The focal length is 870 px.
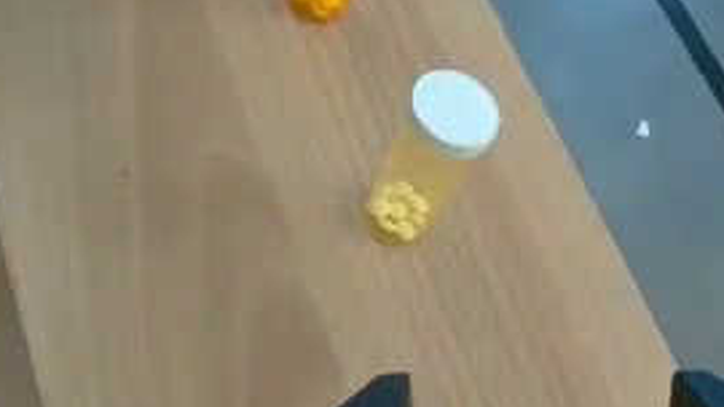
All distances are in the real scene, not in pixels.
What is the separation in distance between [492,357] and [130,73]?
0.493 feet

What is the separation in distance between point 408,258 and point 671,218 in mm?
1489

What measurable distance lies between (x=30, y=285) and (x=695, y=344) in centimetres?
145.6

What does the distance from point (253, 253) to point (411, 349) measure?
0.06m

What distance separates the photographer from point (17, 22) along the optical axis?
0.972 ft

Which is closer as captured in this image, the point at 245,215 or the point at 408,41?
the point at 245,215

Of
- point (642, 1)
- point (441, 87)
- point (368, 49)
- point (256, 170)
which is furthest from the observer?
point (642, 1)

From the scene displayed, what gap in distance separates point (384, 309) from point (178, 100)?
98 millimetres

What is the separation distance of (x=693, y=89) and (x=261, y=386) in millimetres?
1811

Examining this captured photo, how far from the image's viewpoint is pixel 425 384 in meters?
0.27

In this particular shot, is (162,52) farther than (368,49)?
No

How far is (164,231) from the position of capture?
27.1 centimetres

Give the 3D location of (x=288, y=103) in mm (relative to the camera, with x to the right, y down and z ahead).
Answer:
(-24, -35, 311)

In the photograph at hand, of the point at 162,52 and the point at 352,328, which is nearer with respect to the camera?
the point at 352,328

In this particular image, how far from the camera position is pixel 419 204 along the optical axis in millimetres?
277

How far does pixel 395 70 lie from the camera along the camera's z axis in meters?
0.33

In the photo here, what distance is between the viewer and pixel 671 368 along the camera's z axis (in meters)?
0.29

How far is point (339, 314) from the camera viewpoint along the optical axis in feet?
0.89

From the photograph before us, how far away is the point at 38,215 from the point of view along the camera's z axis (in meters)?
0.26

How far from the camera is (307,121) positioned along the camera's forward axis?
1.014 feet

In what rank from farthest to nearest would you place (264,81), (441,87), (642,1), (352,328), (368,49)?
(642,1)
(368,49)
(264,81)
(352,328)
(441,87)

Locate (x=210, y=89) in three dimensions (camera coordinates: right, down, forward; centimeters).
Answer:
(-5.0, -3.8, 30.5)

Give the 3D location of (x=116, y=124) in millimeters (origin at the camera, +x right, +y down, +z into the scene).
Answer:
(-76, -24, 287)
